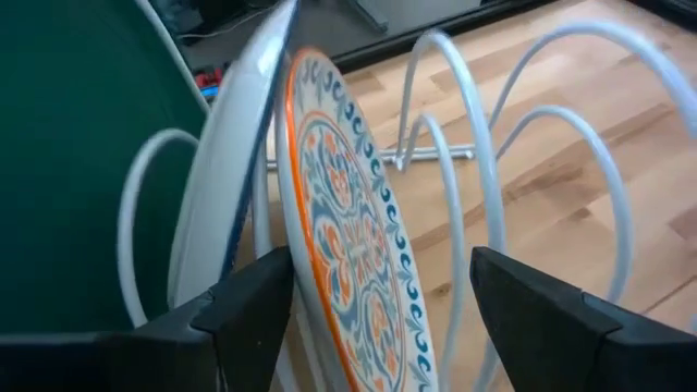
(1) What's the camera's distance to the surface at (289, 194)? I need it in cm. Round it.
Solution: 10 cm
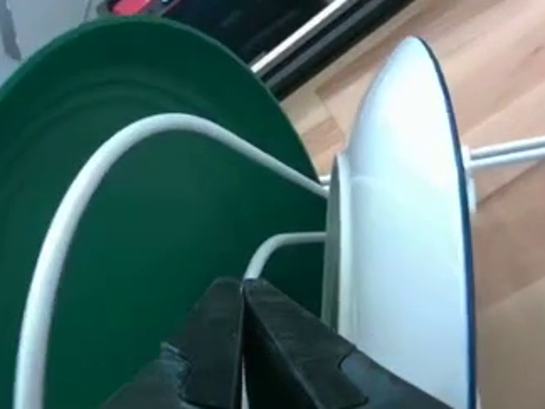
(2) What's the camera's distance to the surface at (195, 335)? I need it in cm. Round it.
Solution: 8 cm
